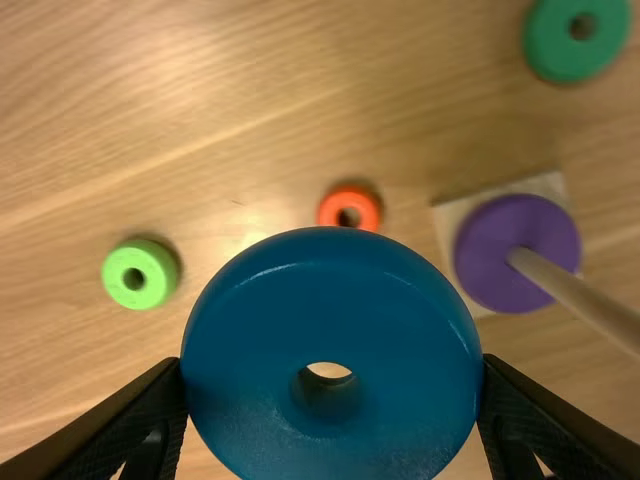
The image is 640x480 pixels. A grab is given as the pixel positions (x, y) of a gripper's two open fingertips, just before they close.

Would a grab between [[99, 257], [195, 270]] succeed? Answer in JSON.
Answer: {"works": true}

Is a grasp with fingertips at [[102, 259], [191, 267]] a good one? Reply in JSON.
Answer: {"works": true}

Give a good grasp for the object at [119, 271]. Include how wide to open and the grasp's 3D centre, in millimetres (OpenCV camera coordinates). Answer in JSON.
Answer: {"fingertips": [[117, 231], [176, 308]], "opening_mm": 72, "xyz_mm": [-131, 24, 291]}

